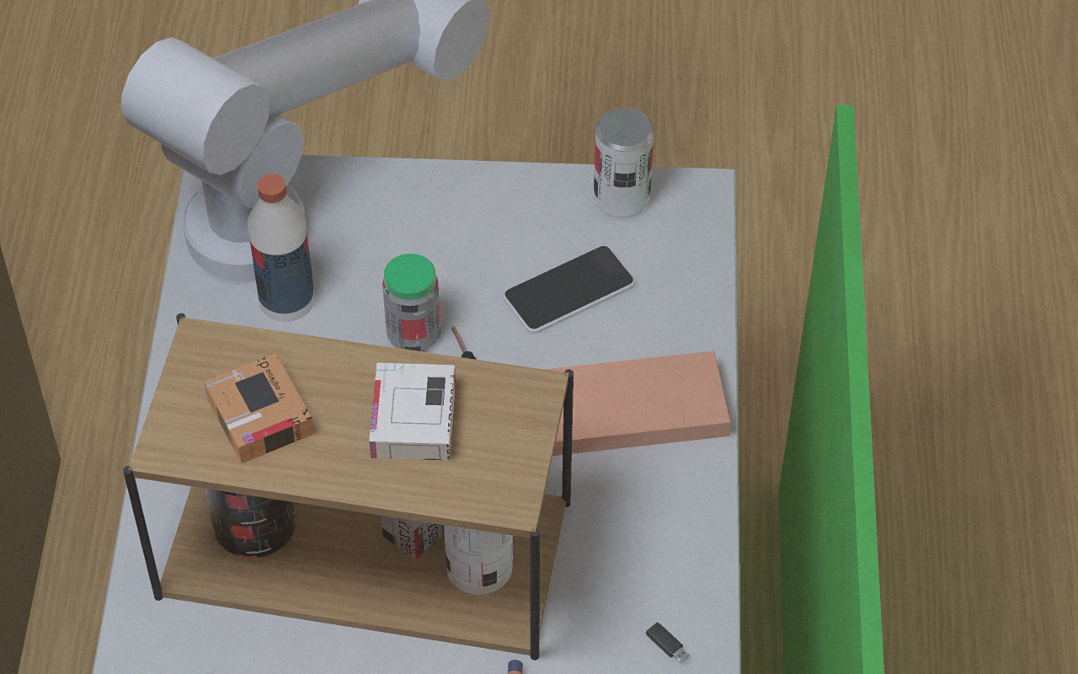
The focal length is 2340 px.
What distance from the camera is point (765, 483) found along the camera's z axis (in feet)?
10.87

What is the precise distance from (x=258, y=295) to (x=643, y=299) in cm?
43.1

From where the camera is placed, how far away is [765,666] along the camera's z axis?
3133 mm

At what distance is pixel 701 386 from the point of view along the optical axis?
99.84 inches

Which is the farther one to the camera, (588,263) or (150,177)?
(150,177)

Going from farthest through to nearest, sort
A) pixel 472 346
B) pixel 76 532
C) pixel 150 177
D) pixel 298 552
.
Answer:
pixel 150 177, pixel 76 532, pixel 472 346, pixel 298 552

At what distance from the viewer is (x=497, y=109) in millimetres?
3748

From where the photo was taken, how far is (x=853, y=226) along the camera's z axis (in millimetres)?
2574

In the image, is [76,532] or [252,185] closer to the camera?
[252,185]

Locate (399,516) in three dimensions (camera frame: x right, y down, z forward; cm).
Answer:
(-13.1, 16.9, 220.2)

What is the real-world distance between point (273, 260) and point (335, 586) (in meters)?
0.37

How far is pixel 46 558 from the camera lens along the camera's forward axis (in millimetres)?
3233

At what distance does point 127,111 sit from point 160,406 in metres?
0.37

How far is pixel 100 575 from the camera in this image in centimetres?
321.8

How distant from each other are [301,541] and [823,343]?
0.69m

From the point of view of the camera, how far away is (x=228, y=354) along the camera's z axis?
230.6cm

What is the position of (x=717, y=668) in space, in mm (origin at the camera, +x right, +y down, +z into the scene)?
(180, 333, 2356)

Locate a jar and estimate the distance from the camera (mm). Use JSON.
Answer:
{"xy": [411, 302], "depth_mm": 2524}
